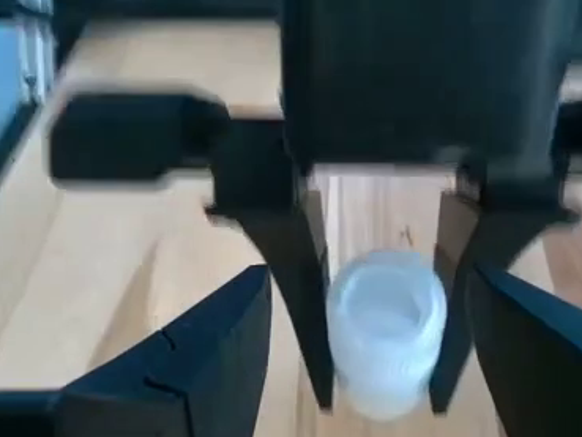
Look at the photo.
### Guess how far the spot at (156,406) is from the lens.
5.4 centimeters.

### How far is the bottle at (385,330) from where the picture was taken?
13.4 centimeters.

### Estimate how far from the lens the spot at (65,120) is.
12.8 centimeters.

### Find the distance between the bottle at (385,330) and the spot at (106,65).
38.8 centimeters.

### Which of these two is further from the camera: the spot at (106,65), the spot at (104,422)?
The spot at (106,65).

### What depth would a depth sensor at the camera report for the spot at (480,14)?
8.0 centimeters.

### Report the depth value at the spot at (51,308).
30.2 centimeters.

